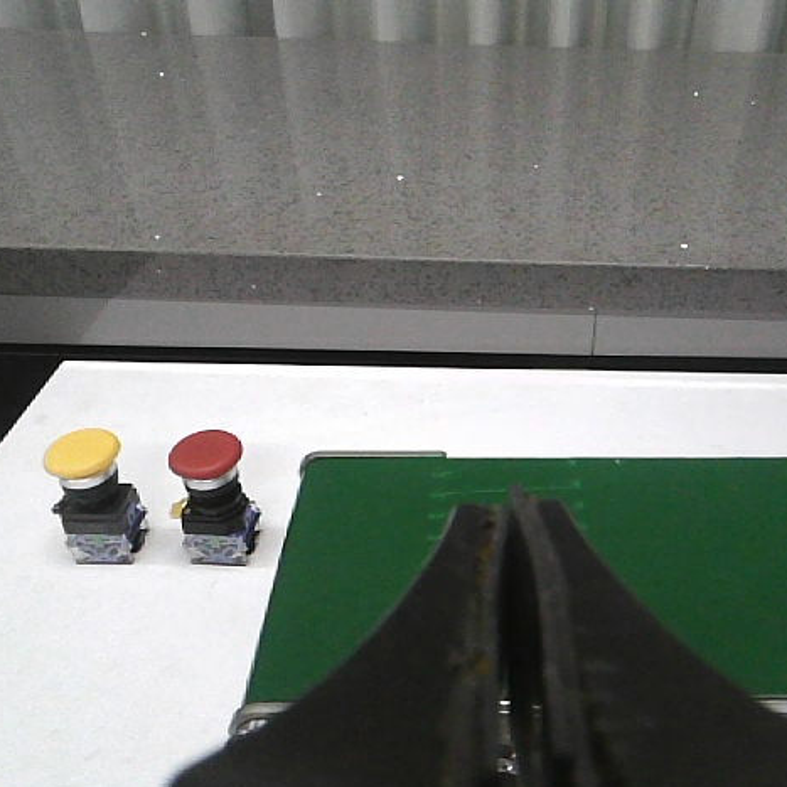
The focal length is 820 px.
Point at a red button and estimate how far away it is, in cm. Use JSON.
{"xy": [204, 455], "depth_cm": 45.0}
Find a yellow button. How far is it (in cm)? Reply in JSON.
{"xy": [81, 454], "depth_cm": 44.8}
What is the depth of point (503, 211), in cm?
66.7
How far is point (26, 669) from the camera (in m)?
0.42
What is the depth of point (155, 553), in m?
0.49
